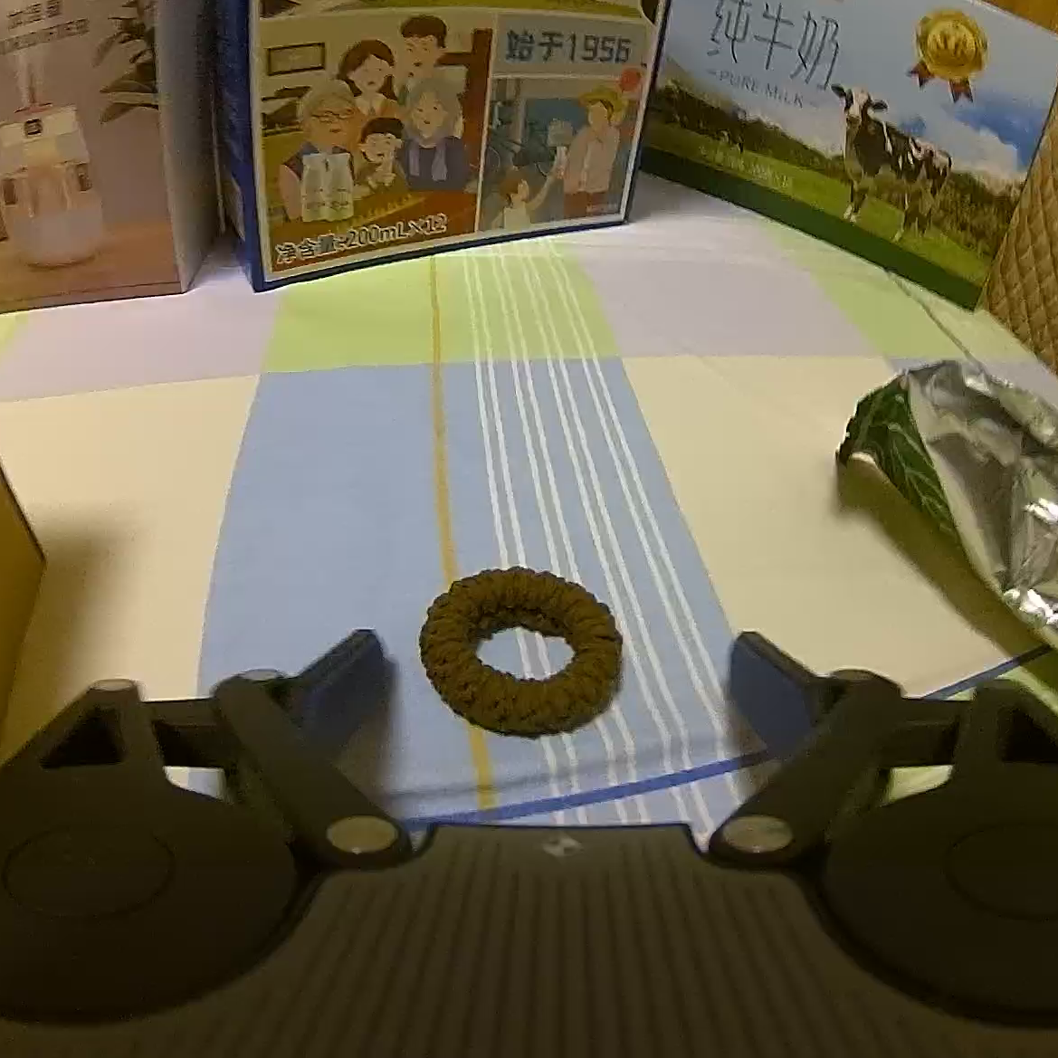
Tell me the width of the brown hair scrunchie seen at x=485, y=605 in the real world. [inches] 1.9 in
distance from the cardboard box seen at x=434, y=77 to the brown hair scrunchie seen at x=485, y=605, in inches? 9.4 in
Find the depth of the brown hair scrunchie seen at x=485, y=605. [inches] 6.5 in
